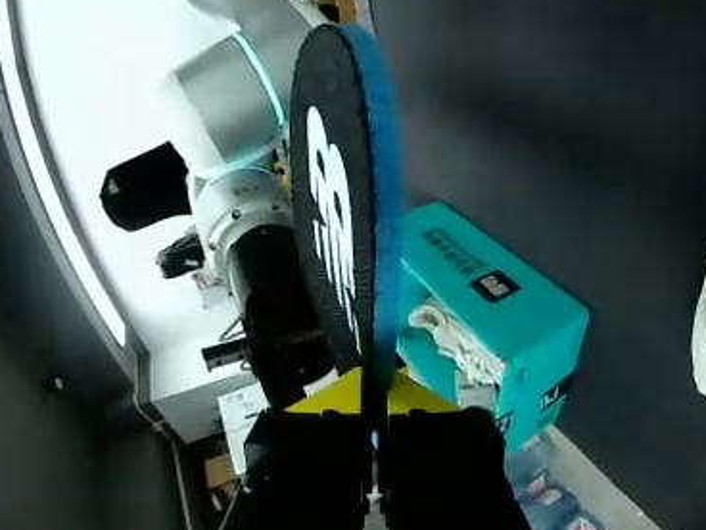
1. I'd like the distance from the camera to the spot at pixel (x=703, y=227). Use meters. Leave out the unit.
0.3
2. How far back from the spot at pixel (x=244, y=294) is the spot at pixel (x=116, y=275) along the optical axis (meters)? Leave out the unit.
2.9
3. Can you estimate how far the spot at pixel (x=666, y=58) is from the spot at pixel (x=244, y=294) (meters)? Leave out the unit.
0.4
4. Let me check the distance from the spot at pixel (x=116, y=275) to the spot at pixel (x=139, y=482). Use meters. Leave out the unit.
1.9
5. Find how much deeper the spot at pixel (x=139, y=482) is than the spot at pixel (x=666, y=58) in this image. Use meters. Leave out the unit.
2.7
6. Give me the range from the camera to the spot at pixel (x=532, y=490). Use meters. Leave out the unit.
2.1
